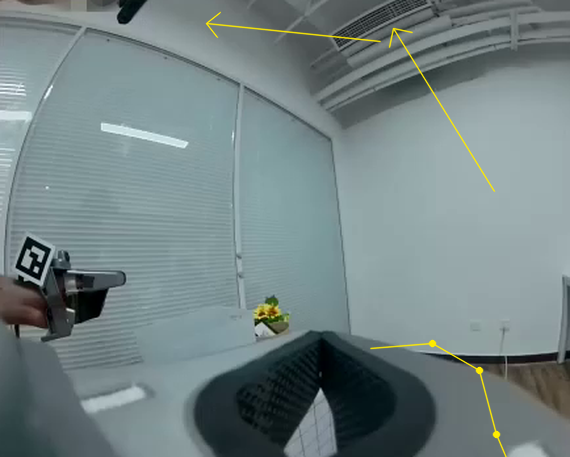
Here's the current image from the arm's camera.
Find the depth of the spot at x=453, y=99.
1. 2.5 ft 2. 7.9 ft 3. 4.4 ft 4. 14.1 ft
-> 3
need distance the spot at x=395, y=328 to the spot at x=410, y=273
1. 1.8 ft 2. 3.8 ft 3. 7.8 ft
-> 1
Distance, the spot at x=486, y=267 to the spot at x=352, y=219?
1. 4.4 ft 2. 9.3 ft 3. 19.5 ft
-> 1
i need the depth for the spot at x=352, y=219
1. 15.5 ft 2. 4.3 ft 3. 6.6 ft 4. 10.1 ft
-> 3
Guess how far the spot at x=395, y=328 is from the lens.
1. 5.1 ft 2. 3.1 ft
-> 1
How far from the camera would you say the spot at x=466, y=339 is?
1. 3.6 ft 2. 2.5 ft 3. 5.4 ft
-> 1
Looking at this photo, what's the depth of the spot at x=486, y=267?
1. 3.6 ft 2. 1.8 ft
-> 1
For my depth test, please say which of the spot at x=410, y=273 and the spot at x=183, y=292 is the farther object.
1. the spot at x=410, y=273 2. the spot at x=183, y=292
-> 1
